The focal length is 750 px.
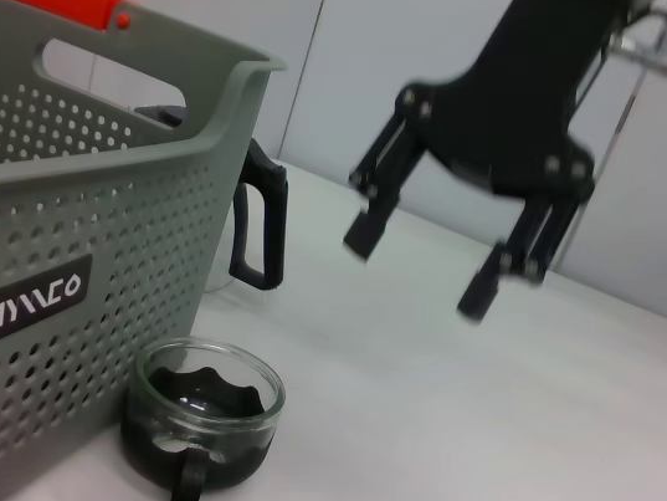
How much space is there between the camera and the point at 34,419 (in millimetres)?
308

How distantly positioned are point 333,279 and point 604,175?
383mm

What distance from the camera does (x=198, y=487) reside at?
1.105ft

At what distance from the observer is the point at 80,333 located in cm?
31.3

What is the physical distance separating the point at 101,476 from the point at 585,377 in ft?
1.414

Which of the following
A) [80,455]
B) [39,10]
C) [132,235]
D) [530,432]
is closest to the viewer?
[132,235]

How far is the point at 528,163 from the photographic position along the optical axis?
0.344m

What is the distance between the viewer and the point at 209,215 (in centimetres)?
39.0

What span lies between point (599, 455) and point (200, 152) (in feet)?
1.181

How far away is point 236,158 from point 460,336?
12.46 inches

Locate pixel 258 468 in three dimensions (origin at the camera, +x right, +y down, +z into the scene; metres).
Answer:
(-0.039, 0.113, 0.395)

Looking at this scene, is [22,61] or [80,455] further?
[22,61]

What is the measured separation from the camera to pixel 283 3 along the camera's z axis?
37.09 inches

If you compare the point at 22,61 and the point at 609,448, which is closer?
the point at 22,61

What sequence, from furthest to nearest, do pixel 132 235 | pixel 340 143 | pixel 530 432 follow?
1. pixel 340 143
2. pixel 530 432
3. pixel 132 235

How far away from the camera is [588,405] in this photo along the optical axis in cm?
59.6

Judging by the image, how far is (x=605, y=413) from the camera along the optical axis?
1.940 ft

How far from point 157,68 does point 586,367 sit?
17.42 inches

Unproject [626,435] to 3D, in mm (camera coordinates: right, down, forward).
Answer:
(215, 136, 568)

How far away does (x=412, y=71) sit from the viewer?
3.064 feet

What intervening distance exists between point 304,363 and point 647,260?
1.717 ft

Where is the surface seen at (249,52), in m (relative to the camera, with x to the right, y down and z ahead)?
(-0.047, -0.109, 0.417)

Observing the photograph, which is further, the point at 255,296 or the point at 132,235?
the point at 255,296
